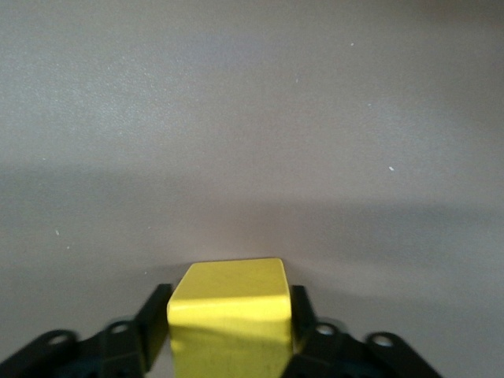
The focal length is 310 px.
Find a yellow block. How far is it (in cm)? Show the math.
Pixel: (230, 306)
Opposite edges: (168, 324), (290, 316)
Size in the image = √((290 - 168)² + (324 - 316)²) = 122 px
Physical size ≈ 4.7 cm
Depth = focal length · physical size / size in the image = 310 · 4.7 / 122 = 11.9 cm
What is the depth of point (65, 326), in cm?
16.8
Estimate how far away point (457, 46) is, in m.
0.153
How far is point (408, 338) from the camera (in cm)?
16.8
